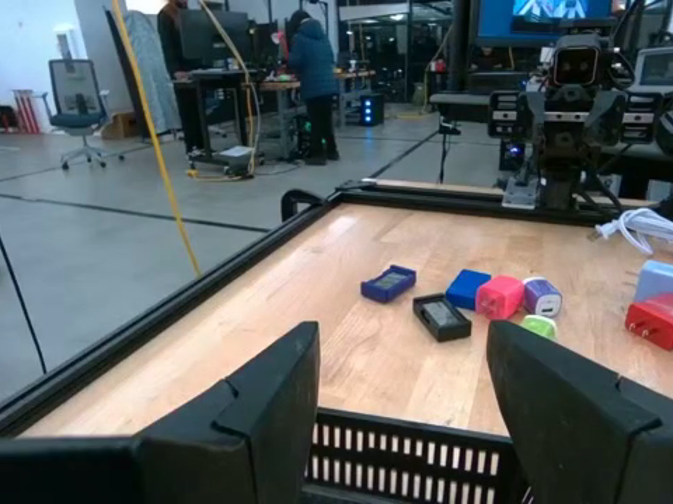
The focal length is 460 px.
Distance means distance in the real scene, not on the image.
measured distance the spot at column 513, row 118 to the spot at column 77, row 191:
450 cm
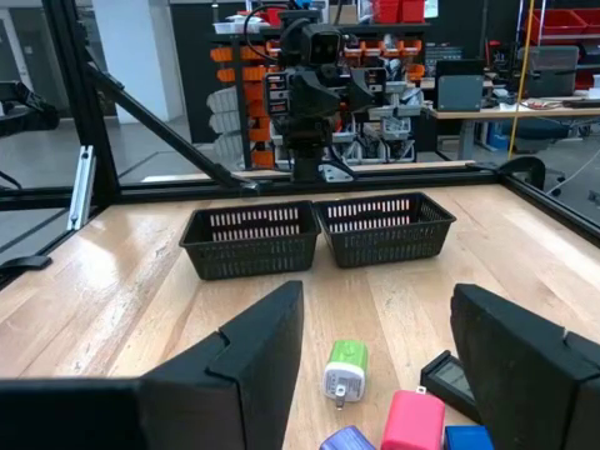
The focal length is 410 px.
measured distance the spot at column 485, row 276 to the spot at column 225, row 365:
42 cm
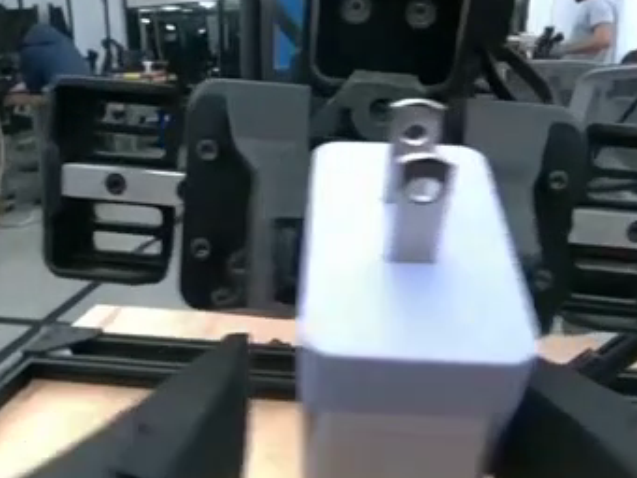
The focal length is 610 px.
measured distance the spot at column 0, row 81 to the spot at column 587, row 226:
461 cm
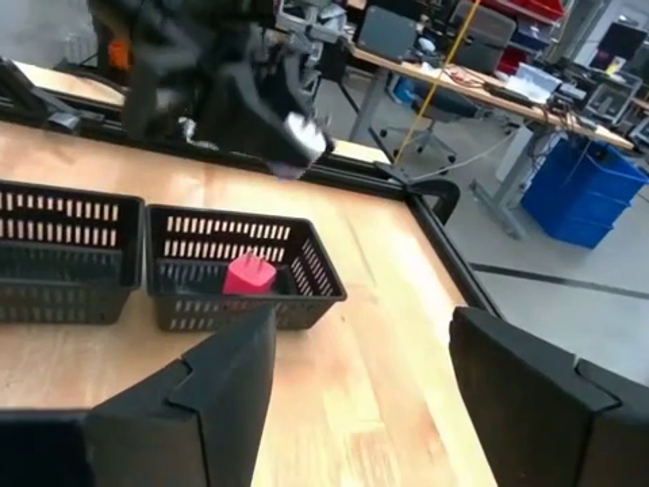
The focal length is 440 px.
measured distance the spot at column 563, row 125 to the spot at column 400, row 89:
158 cm
